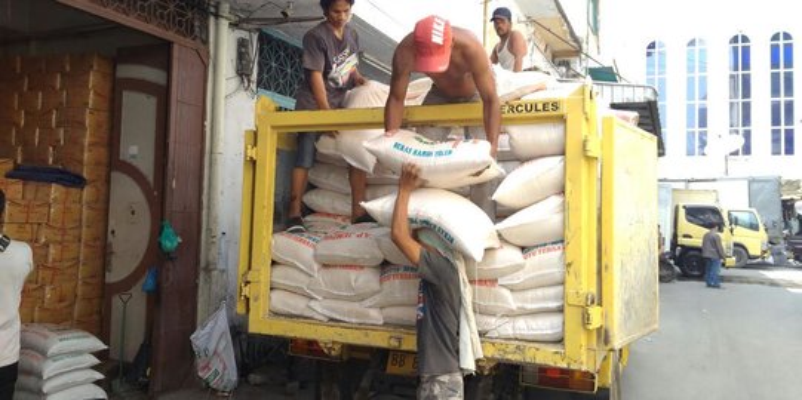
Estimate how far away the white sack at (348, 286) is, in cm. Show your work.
Endpoints: (311, 282), (380, 284)
True size ≈ 36.5 cm
Size in the image = sqrt((380 - 311)^2 + (284 - 282)^2) = 69 px
Focal length ≈ 630 px
Distance from the camera = focal length * true size / size in the image = 630 * 36.5 / 69 = 333.3 cm
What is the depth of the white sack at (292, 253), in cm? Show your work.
Endpoints: (271, 252), (315, 252)
True size ≈ 24.2 cm
Size in the image = 315 - 271 = 44 px
Distance from the camera = focal length * true size / size in the image = 630 * 24.2 / 44 = 346.5 cm
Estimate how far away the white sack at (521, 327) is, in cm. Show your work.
Endpoints: (484, 333), (563, 333)
True size ≈ 36.9 cm
Size in the image = 563 - 484 = 79 px
Distance from the camera = focal length * true size / size in the image = 630 * 36.9 / 79 = 294.3 cm
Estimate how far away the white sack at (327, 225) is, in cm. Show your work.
Endpoints: (303, 222), (351, 224)
True size ≈ 28.7 cm
Size in the image = sqrt((351 - 303)^2 + (224 - 222)^2) = 48 px
Distance from the camera = focal length * true size / size in the image = 630 * 28.7 / 48 = 376.7 cm
